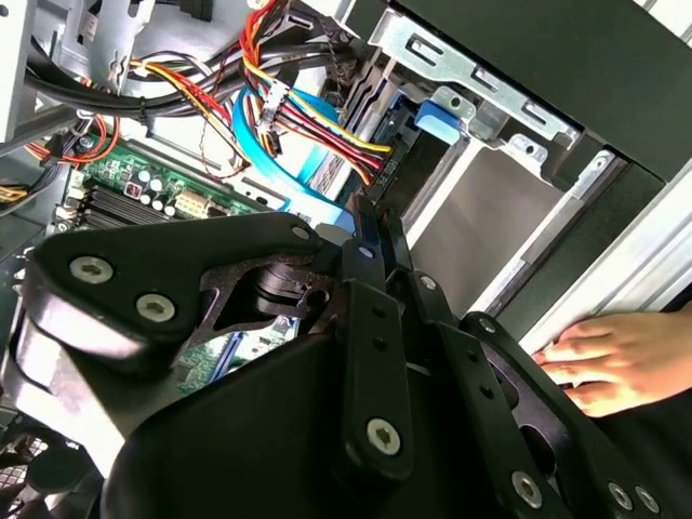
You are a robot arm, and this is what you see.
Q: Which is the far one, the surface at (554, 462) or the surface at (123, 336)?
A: surface at (554, 462)
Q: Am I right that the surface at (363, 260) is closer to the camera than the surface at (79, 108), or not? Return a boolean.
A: True
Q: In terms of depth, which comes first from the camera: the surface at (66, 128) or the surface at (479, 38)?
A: surface at (479, 38)
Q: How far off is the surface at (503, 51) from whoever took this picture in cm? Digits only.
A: 13.4
